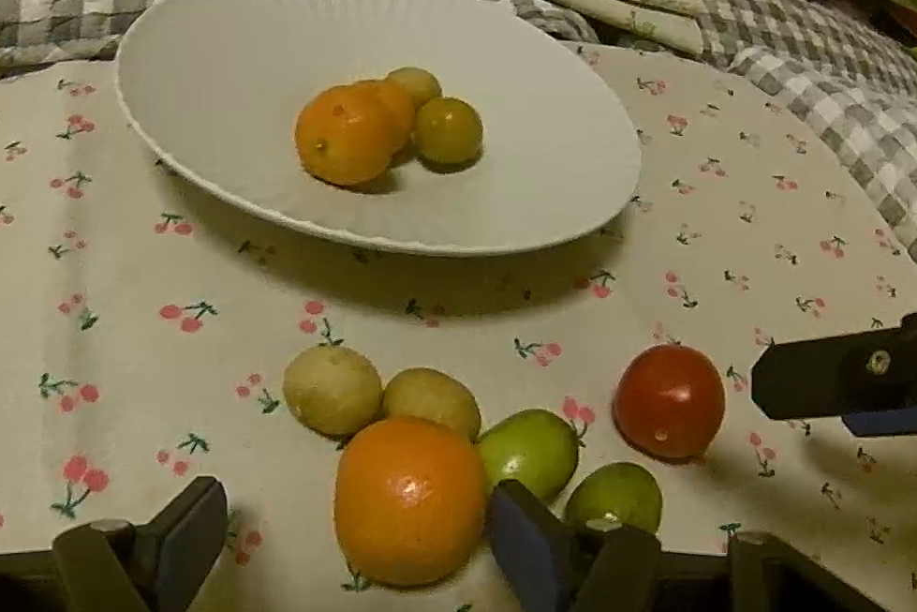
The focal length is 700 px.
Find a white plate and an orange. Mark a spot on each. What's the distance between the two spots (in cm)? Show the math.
White plate: at (216, 72), depth ≈ 27.2 cm
Orange: at (408, 491), depth ≈ 15.4 cm
Gap in the image plane ≈ 15.9 cm
Depth gap = 27.2 - 15.4 = 11.8 cm
Total distance = √(gap in the image plane² + depth gap²) = √(15.9² + 11.8²) = 19.8 cm
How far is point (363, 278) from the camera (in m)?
0.241
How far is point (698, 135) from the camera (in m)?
0.339
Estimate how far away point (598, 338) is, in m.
0.243
